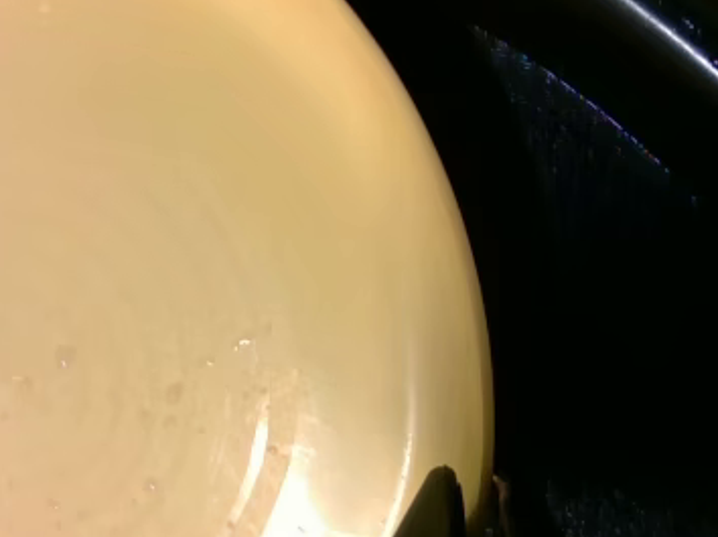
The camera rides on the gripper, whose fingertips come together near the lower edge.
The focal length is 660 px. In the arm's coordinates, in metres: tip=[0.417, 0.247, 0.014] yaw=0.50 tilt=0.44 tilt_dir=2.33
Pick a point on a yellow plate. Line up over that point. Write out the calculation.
Yellow plate: pixel (153, 381)
Going straight down, the gripper lands at: (473, 478)
Error right in the picture ≈ -0.058 m
Error up in the picture ≈ 0.016 m
Picture right, in the arm's axes = (cos(yaw), sin(yaw)) = (cos(0.50), sin(0.50)) = (0.878, 0.479)
Picture up, in the arm's axes = (-sin(yaw), cos(yaw)) = (-0.479, 0.878)
Move = error right * picture right + error up * picture up = -0.058 * (0.878, 0.479) + 0.016 * (-0.479, 0.878) = (-0.059, -0.014) m
Target = tip + move = (0.417, 0.247) + (-0.059, -0.014) = (0.358, 0.233) m
Length of the move = sqrt((-0.059)^2 + (-0.014)^2) = 0.061 m
Already lined up (within 0.02 m)? 0.061 >= 0.02, so no
